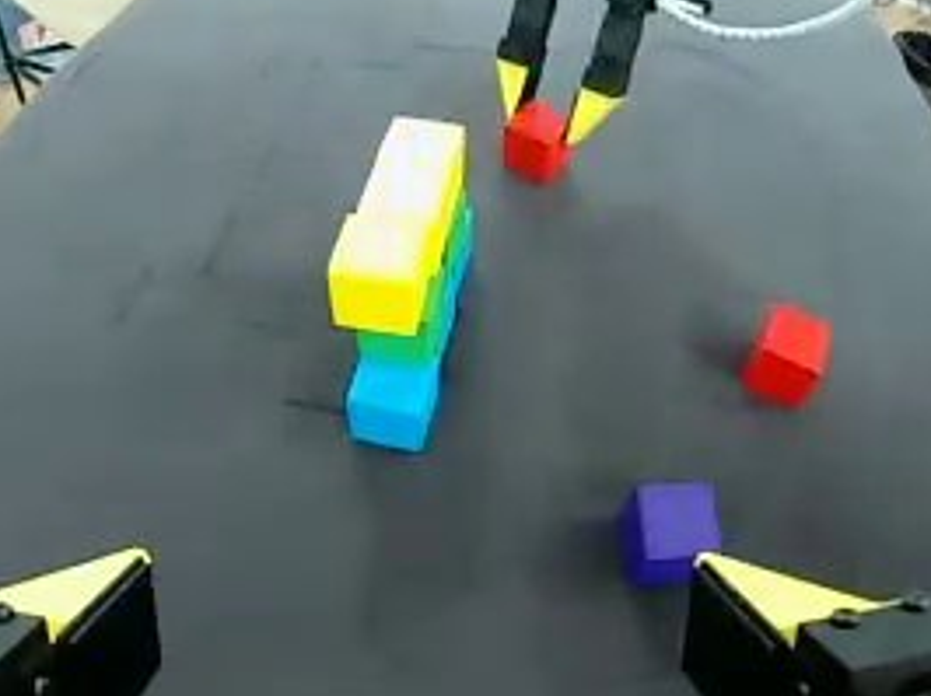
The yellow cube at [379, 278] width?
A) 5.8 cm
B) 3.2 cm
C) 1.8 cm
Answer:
B)
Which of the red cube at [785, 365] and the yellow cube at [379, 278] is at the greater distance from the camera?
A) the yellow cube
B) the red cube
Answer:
B)
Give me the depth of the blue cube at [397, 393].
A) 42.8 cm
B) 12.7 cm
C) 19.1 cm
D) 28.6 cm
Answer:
D)
